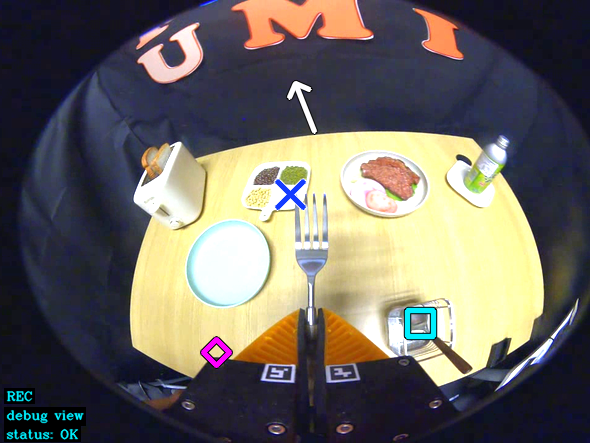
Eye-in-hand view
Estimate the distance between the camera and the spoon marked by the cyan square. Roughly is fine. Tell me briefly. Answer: It's 24 cm away.
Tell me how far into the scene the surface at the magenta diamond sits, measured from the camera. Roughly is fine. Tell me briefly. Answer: It's about 30 cm away.
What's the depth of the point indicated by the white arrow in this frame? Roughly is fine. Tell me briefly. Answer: Maybe 48 cm.
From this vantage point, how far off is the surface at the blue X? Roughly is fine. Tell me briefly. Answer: Roughly 45 cm.
